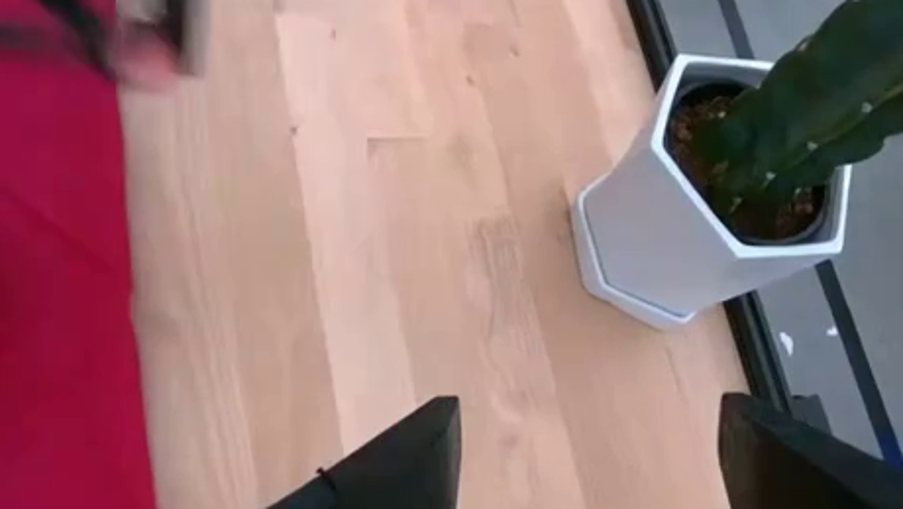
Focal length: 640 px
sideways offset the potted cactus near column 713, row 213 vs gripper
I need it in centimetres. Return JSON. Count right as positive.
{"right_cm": 9.5}
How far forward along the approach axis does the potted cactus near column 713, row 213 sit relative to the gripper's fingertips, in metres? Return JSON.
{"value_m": 0.263}
